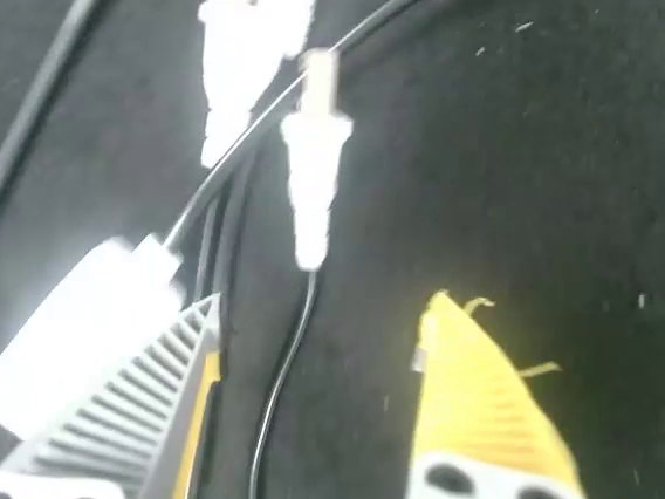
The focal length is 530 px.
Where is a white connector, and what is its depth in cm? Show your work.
Position in the image: (317, 131)
Edges: (295, 232), (332, 52)
Size in the image = √((332 − 295)² + (232 − 52)²) = 184 px
True size ≈ 4.7 cm
Depth = focal length × true size ÷ size in the image = 530 × 4.7 ÷ 184 = 13.5 cm
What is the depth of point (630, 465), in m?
0.153
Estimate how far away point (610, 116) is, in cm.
13.9
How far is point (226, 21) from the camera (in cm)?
12.9
